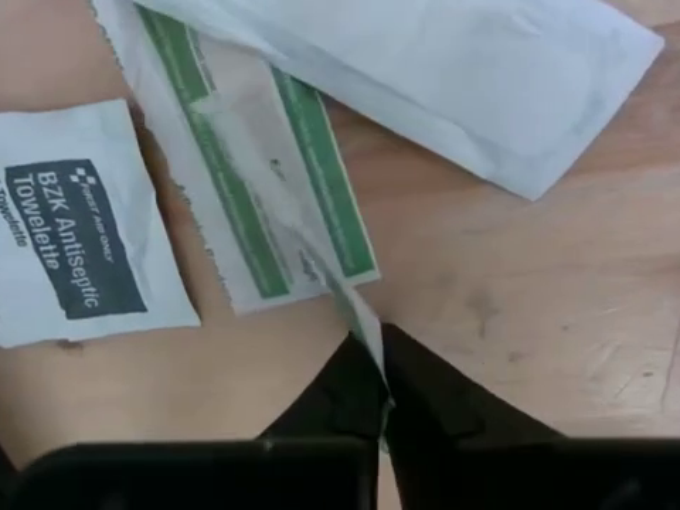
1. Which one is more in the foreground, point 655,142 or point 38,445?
Point 655,142.
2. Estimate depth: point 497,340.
~11.2cm.
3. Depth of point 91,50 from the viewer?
~8.2cm.
